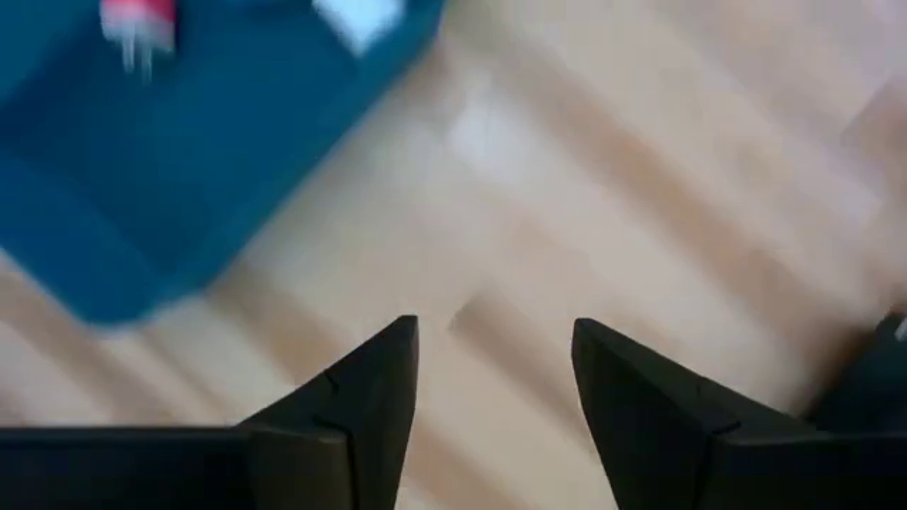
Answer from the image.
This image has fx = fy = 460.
**Question:** What vertical correction in the tool frame aligns the tool tip with the teal tray at (158, 170)? (in cm) Use signs: + is up.
**Answer:** 0.7

**Question:** Which direction, left or right, aligns the end effector with the teal tray at (158, 170)?
**Answer:** left

**Question:** if the hand moves 30 cm straight ahead, does it still fall short of the teal tray at (158, 170)
True or false?
**Answer:** False.

